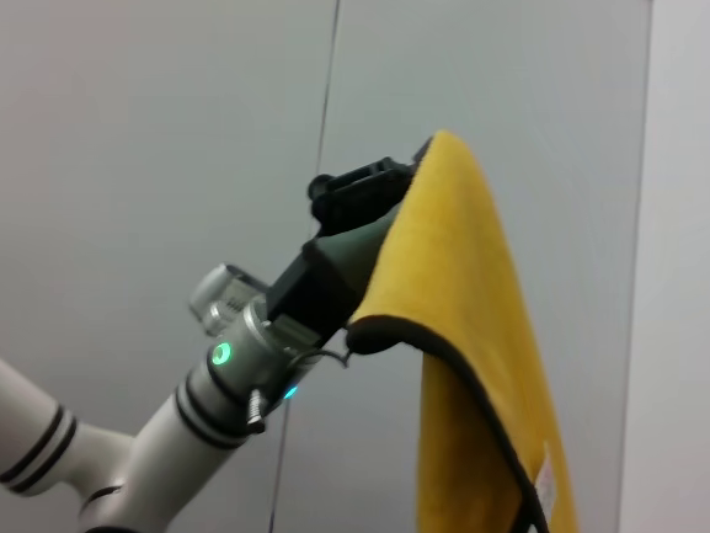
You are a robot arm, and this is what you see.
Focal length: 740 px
- the point at (567, 297) z distance from camera: 84.5 cm
- the point at (73, 220) z distance from camera: 73.7 cm
- the point at (101, 479) z distance from camera: 51.8 cm
- the point at (591, 405) z distance from camera: 83.7 cm
- the point at (304, 448) z distance from camera: 75.8 cm
- the point at (314, 383) z distance from camera: 76.6 cm
- the point at (241, 400) depth: 50.0 cm
